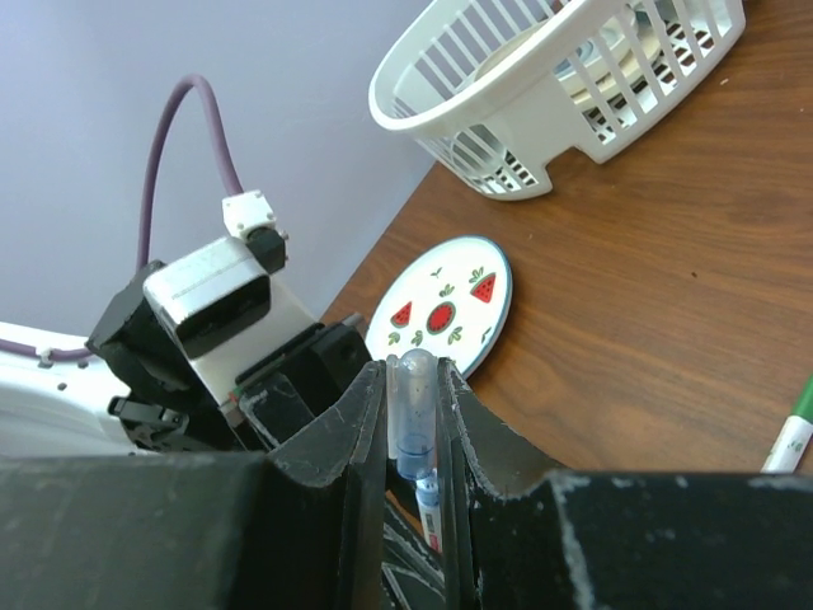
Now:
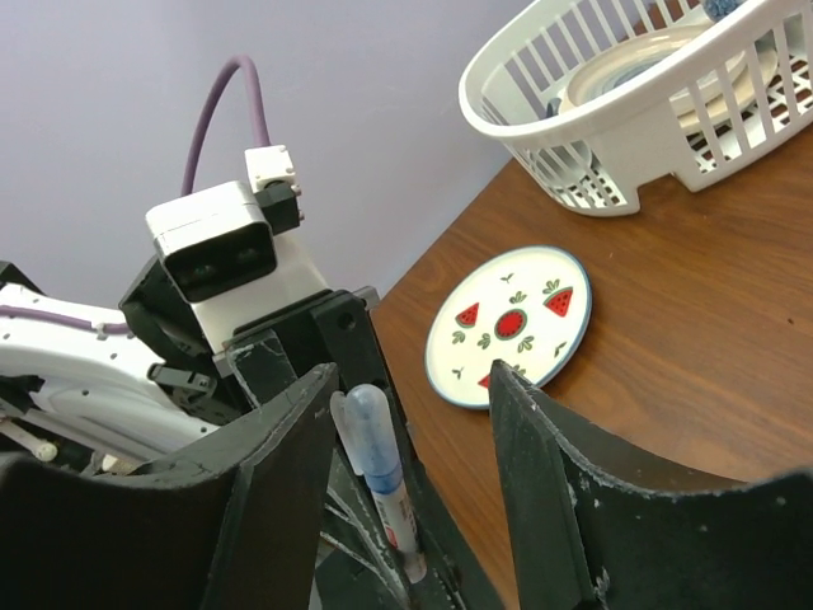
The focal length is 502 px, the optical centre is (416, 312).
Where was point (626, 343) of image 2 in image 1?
[548, 320]
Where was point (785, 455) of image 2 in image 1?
[697, 408]
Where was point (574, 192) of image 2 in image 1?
[492, 181]
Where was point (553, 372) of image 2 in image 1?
[480, 359]
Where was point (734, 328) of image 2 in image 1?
[645, 290]
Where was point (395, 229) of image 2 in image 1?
[331, 240]
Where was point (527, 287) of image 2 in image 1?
[455, 279]
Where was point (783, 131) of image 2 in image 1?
[672, 94]
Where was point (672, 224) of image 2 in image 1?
[584, 197]
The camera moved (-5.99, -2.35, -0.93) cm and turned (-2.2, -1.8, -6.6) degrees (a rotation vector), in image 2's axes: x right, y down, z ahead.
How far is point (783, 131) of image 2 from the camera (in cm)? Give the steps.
Same point in image 1: (672, 94)
Lens distortion: small
With the camera's turn undone = (672, 94) rotated by (2.2, 1.8, 6.6) degrees = (722, 100)
Shift in x = 722 - 783 = -61 px
Pixels from centre = 722 - 416 = 306 px
Depth = (focal length × move right - pixels from centre × move ahead) / shift = (502 × (-5.99) - 306 × (-0.93)) / (-61) = (-3006.98 - (-284.58)) / (-61) = -2722.4 / (-61) = 44.6 cm
